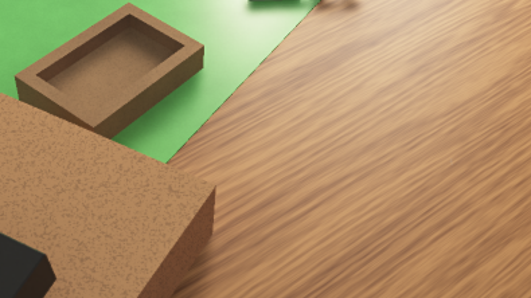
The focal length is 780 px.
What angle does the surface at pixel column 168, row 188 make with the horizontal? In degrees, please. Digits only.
0
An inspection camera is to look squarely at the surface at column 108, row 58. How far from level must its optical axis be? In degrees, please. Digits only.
90
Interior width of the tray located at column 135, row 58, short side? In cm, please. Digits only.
3.6
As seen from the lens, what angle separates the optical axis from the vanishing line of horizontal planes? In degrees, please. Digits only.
47
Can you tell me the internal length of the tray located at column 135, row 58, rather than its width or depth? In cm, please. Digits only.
6.2
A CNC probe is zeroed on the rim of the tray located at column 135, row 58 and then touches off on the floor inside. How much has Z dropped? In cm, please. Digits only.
0.8
